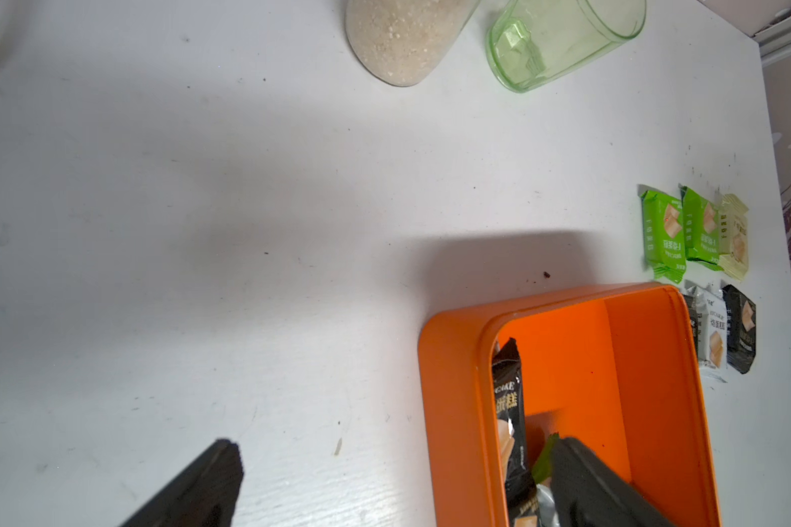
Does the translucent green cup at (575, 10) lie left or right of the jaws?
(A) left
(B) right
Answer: B
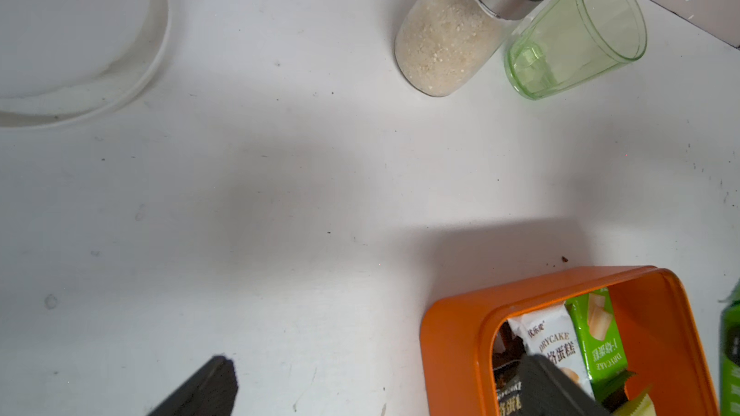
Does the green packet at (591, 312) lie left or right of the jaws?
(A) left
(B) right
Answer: B
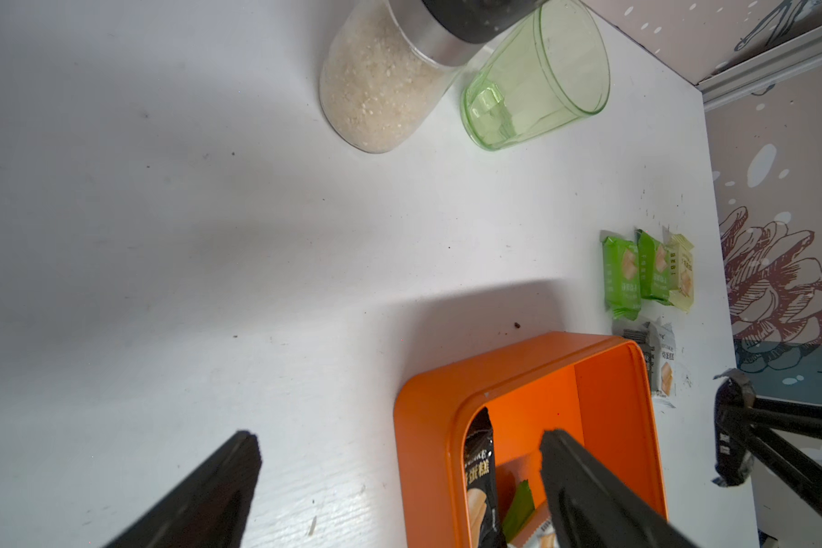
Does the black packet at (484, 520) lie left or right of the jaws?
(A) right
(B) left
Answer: A
